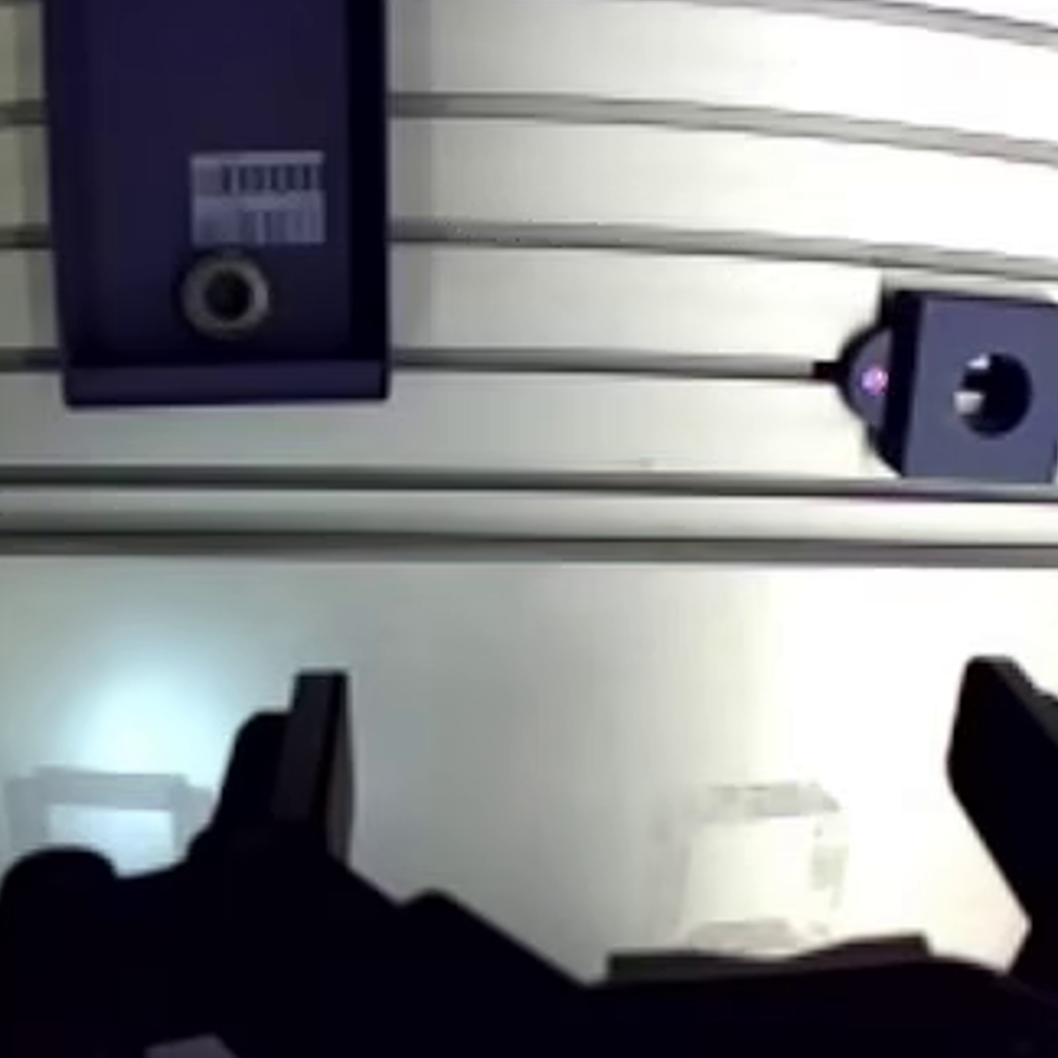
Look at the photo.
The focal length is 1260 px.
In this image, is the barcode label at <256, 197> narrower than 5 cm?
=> Yes.
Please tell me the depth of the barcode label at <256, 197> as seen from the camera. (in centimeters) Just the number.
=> 45.8
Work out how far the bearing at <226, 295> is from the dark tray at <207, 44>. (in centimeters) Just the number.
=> 9.7
